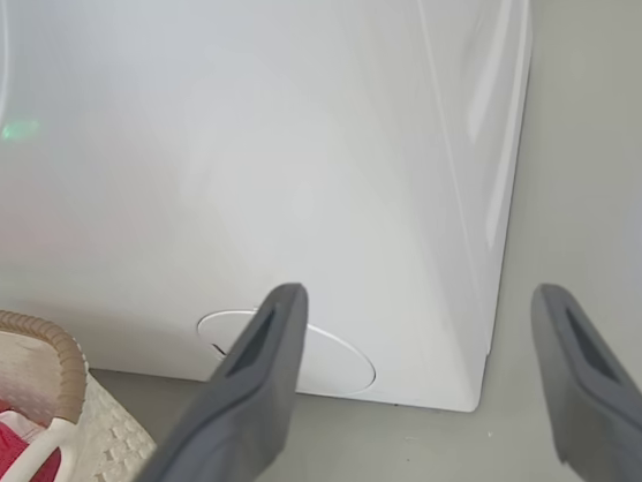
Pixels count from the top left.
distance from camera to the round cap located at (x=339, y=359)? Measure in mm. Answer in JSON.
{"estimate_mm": 296}
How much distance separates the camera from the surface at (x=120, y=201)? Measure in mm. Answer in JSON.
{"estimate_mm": 229}
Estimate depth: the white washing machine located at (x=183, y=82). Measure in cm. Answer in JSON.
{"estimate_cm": 16.4}
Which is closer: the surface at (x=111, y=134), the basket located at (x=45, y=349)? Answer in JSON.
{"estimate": "surface at (x=111, y=134)"}
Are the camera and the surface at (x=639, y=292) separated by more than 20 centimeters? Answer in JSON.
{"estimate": true}
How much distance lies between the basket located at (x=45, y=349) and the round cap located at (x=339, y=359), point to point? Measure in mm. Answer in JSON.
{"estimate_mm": 159}
